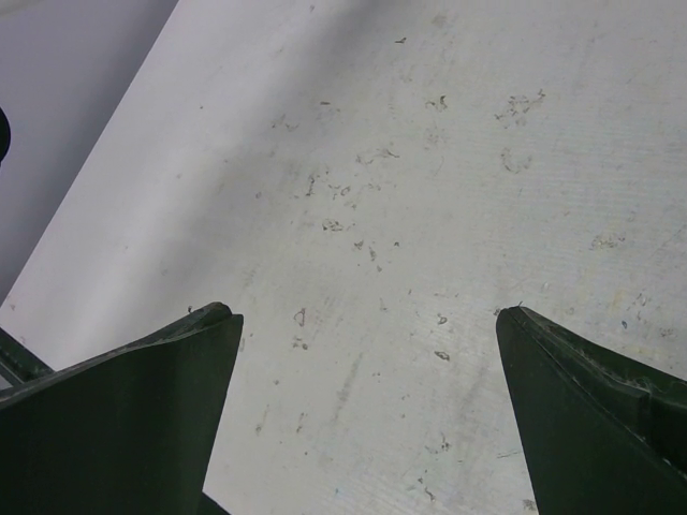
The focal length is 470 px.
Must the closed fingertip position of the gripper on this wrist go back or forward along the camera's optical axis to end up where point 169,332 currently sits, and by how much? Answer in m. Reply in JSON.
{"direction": "back", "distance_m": 0.031}

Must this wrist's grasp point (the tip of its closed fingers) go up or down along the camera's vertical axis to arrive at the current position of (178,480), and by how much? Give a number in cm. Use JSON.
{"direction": "down", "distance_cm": 3.3}

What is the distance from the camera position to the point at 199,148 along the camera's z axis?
53.6 cm

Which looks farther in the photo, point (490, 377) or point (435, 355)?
point (435, 355)

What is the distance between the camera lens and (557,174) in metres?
0.30

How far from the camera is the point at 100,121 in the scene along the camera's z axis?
0.71 meters

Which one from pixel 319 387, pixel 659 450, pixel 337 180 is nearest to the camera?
pixel 659 450

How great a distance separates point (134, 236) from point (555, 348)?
517 mm

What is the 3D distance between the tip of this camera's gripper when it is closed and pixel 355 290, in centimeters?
20.2

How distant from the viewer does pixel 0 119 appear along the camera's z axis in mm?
298

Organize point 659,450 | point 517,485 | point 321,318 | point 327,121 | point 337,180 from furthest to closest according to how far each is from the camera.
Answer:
point 327,121 → point 337,180 → point 321,318 → point 517,485 → point 659,450

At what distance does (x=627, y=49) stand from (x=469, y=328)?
0.22m

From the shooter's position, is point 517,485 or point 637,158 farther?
point 637,158

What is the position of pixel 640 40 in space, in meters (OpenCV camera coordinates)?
(0.206, -0.151, 0.306)

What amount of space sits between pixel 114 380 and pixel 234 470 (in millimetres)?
296

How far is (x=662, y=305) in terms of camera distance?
241 mm

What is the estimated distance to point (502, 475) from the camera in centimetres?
25.2

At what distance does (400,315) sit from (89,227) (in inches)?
17.73

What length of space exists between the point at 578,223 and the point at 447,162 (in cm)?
11.0

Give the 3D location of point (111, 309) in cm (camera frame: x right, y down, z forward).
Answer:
(-24.3, 5.5, 50.4)

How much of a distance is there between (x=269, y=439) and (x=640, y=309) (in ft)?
0.85

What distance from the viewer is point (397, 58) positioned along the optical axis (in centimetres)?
42.6

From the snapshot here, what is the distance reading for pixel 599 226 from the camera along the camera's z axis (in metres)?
0.27

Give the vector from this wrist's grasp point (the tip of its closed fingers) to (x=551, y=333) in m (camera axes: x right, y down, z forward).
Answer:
(0.043, 0.000, -0.040)

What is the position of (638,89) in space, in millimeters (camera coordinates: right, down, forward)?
(196, -112, 294)

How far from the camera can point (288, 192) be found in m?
0.43

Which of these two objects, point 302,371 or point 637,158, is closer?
point 637,158
